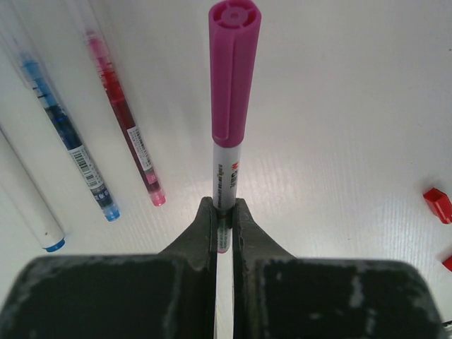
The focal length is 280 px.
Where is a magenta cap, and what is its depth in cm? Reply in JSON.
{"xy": [234, 19], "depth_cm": 6.5}
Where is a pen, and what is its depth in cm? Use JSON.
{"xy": [24, 56], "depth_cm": 15.6}
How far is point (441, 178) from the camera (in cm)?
22.4
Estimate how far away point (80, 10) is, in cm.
15.0
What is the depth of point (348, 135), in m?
0.199
